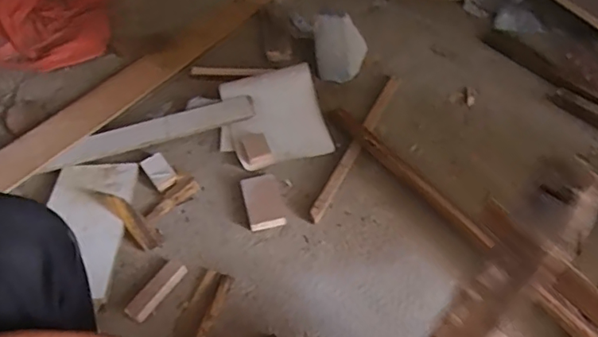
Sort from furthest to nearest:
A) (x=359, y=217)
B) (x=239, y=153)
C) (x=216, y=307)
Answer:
(x=239, y=153) → (x=359, y=217) → (x=216, y=307)

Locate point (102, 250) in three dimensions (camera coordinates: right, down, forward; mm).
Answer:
(-308, 130, 836)

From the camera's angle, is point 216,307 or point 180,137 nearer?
point 216,307

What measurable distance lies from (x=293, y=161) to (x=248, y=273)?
22.1cm

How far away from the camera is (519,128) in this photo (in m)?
0.968

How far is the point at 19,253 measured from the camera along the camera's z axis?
0.319 metres

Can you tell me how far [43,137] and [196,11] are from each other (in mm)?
464

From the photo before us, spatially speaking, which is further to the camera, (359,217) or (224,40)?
(224,40)

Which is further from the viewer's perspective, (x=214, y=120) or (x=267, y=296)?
(x=214, y=120)

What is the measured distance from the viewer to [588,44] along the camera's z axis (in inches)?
42.95

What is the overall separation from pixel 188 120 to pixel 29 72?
1.261 ft

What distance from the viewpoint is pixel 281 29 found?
119.2 cm

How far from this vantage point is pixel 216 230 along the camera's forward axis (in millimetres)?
869

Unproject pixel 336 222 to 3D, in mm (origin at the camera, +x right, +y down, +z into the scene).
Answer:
(62, 88, 866)

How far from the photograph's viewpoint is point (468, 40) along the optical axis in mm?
1133

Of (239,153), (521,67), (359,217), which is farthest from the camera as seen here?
(521,67)

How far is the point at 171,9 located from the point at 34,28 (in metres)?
0.297

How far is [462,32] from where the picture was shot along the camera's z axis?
3.778 ft

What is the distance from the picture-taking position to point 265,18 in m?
1.194

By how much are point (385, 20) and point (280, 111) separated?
1.275 ft

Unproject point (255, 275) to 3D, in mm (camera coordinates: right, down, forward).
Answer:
(-67, 165, 819)

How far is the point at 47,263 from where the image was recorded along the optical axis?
0.334 m

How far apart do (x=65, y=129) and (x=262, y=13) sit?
1.624 feet
